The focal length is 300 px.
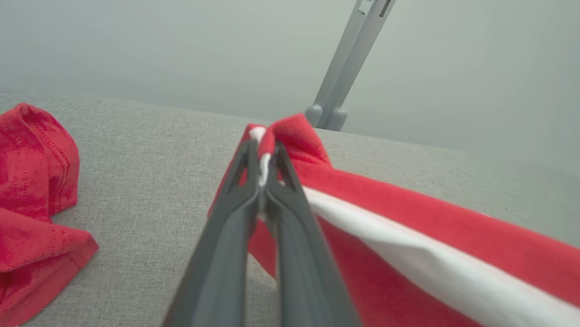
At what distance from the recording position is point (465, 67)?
0.714m

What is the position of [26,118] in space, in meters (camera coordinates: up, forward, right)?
(0.026, 0.158, -0.161)

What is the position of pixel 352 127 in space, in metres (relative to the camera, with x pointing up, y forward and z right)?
(0.095, 0.793, 0.160)

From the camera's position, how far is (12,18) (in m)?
0.454

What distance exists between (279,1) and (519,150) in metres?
0.841

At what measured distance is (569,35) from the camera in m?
0.694

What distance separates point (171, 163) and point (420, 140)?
742 millimetres

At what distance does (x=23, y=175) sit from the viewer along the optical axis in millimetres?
156

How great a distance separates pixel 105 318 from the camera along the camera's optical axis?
0.590ft

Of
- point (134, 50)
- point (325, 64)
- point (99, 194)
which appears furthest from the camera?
point (325, 64)

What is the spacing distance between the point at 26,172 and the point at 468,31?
783 mm

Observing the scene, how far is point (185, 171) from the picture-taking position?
11.05 inches

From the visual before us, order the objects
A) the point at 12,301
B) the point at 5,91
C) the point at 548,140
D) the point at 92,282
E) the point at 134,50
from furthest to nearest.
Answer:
the point at 548,140 → the point at 134,50 → the point at 5,91 → the point at 92,282 → the point at 12,301

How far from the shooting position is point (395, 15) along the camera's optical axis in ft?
1.964

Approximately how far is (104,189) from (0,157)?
3.47 inches

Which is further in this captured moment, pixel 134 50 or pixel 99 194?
pixel 134 50

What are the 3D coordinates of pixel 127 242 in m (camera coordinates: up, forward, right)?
(-0.060, 0.215, -0.122)

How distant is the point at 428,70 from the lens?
70.3 cm

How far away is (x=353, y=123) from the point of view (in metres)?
0.786

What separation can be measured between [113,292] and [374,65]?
64.8cm

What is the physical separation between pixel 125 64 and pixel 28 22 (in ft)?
0.617

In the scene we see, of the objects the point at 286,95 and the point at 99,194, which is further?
the point at 286,95

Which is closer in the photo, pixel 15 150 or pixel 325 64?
pixel 15 150
